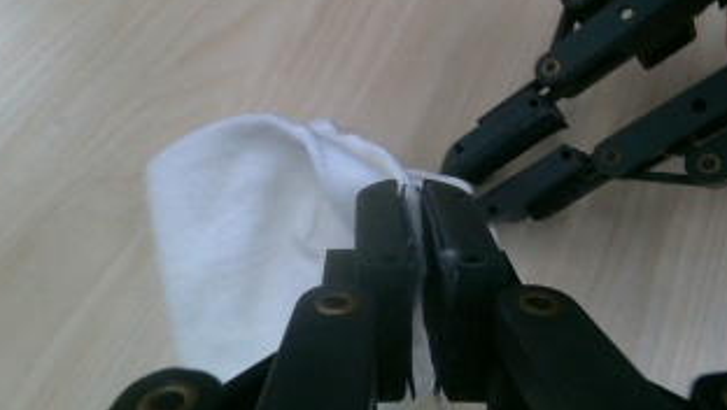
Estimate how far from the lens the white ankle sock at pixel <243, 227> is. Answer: 135 millimetres
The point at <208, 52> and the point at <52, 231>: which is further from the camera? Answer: the point at <208, 52>
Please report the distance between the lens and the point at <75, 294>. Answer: 158 millimetres
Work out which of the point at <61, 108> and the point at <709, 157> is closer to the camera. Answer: the point at <709, 157>
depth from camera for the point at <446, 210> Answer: 94 millimetres
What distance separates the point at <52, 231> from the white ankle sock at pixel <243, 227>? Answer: 77 millimetres
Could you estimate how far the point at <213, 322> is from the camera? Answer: 137 millimetres
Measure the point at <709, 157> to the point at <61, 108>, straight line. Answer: 206 millimetres
